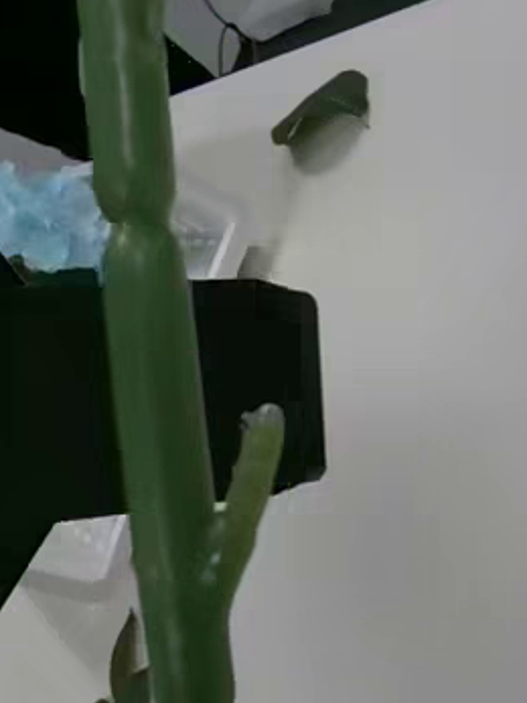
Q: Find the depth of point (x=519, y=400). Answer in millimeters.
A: 429 millimeters
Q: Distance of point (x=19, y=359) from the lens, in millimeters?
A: 91 millimeters
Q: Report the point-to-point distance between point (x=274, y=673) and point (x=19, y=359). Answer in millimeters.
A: 454 millimeters
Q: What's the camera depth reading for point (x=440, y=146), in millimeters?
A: 558 millimeters
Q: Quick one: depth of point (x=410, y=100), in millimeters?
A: 605 millimeters
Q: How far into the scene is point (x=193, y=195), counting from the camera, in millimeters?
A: 689 millimeters
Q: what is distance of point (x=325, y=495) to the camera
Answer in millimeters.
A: 519 millimeters
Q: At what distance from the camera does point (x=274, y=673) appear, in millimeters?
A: 494 millimeters
